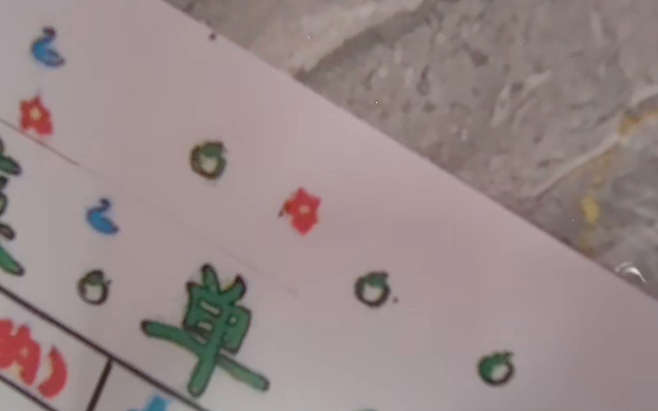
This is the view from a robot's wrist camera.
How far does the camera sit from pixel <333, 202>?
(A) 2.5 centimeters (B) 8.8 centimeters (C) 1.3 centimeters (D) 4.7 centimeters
B
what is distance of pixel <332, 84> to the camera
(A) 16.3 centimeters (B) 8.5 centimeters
B
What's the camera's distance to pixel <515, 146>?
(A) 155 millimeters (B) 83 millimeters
B
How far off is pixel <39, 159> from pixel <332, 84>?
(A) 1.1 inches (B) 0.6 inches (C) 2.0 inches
C
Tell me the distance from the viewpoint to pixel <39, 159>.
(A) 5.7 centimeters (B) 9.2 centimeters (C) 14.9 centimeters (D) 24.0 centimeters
B
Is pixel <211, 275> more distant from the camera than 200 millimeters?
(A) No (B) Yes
A
